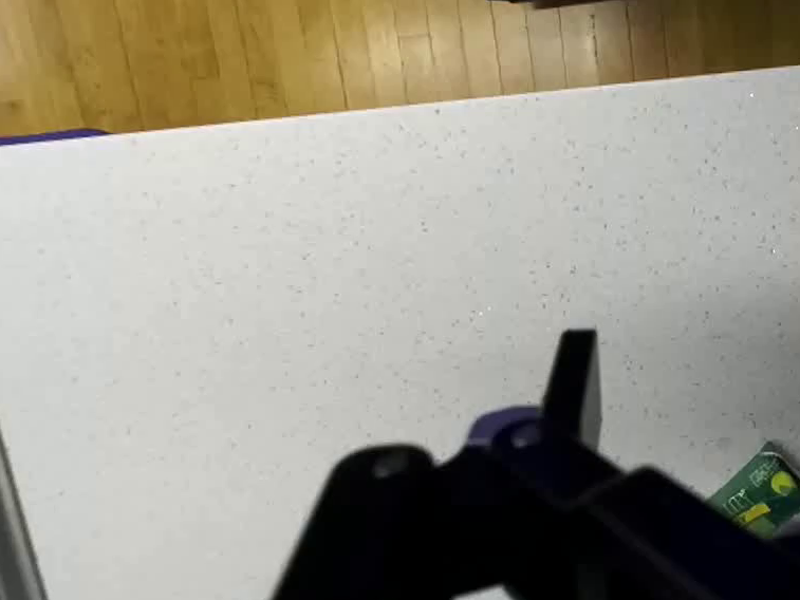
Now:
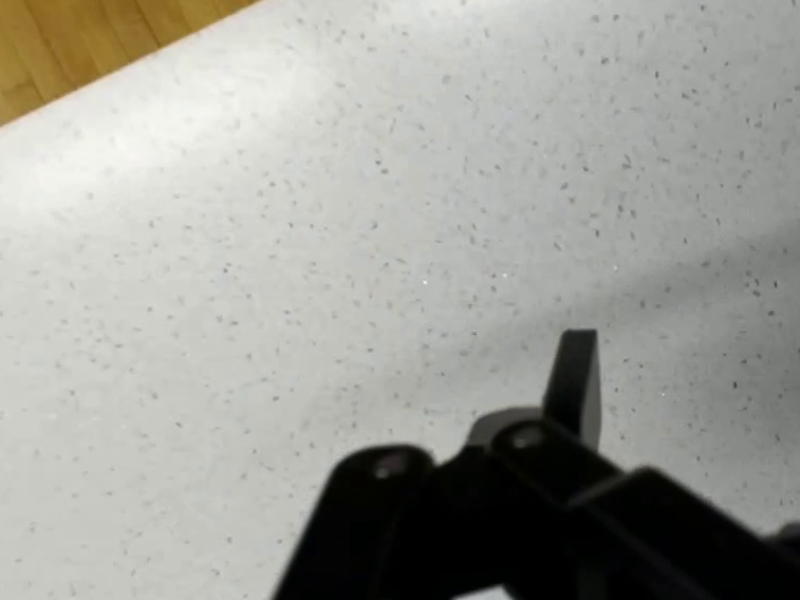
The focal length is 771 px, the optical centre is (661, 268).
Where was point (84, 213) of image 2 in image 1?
[223, 196]
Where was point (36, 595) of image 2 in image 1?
[101, 426]
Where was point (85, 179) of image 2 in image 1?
[232, 175]
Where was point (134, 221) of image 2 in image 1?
[255, 210]
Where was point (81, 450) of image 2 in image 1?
[168, 341]
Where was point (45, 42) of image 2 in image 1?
out of view
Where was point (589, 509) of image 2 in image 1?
on the gripper
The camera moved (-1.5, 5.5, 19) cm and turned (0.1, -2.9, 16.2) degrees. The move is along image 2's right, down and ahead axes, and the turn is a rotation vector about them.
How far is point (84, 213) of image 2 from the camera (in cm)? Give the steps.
Match in image 1: (223, 196)
Lens distortion: small
Without the rotation = (223, 196) rotated by (-0.1, 2.9, -16.2) degrees = (270, 316)
Parallax in x = 270 - 84 = 186 px
Pixels from centre = 270 - 661 = -391 px
Depth = (focal length * move right - pixels from centre * move ahead) / parallax = (771 * (-1.5) - (-391) * 19) / 186 = (-1156.5 - (-7429)) / 186 = 6272.5 / 186 = 33.7 cm
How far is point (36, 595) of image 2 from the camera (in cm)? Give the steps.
Match in image 1: (101, 426)
Lens distortion: small
Without the rotation = (101, 426) rotated by (-0.1, 2.9, -16.2) degrees = (221, 562)
Parallax in x = 221 - 36 = 185 px
Pixels from centre = 221 - 661 = -440 px
Depth = (focal length * move right - pixels from centre * move ahead) / parallax = (771 * (-1.5) - (-440) * 19) / 185 = (-1156.5 - (-8360)) / 185 = 7203.5 / 185 = 38.9 cm
